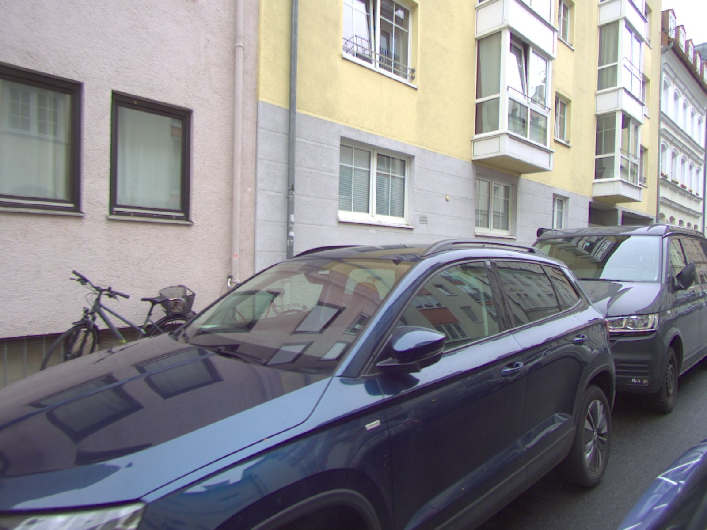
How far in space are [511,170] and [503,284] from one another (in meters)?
8.94

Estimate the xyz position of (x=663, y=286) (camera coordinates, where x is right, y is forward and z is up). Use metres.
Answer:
(3.16, 4.77, -0.21)

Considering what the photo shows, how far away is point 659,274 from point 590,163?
33.5 ft

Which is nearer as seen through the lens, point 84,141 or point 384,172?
point 84,141

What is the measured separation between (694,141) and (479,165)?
70.2 ft

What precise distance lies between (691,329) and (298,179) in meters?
5.03

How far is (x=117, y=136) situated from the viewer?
4.68m

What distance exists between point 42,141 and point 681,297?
23.2 ft

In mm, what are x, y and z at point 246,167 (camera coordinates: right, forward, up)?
(-1431, 5746, 1256)

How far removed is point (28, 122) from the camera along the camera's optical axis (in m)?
4.32

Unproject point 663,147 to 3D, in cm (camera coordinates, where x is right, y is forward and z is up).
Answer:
(1304, 1963, 480)

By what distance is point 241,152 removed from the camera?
5.54 m

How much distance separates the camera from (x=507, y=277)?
8.29ft

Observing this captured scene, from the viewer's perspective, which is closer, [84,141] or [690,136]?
[84,141]

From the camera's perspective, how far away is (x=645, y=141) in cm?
1797

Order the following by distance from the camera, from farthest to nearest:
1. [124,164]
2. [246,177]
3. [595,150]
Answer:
[595,150] → [246,177] → [124,164]

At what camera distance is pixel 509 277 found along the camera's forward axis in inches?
96.9

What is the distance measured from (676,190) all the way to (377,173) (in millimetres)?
20531

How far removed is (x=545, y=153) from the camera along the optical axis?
10072 mm

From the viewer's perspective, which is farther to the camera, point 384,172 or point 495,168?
point 495,168

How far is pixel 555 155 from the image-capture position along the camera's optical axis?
1235 cm

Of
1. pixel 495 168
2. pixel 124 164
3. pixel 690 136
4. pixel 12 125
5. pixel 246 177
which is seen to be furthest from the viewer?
pixel 690 136

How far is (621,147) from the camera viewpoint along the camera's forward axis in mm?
14005
